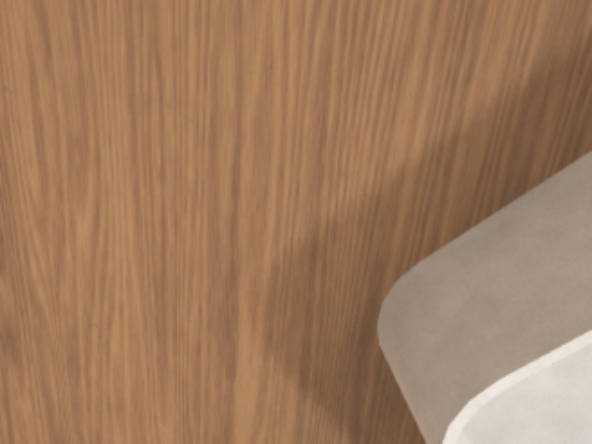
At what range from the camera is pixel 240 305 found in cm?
28.7

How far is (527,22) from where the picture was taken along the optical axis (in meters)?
0.258

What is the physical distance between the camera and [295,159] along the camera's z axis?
26.3 cm

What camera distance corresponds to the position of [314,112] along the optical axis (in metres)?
0.257

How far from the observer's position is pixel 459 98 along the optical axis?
0.265 metres

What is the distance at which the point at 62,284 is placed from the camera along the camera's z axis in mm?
268

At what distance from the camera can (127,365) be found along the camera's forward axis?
0.954 ft

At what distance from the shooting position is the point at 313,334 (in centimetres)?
29.9

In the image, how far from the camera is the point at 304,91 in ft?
0.829
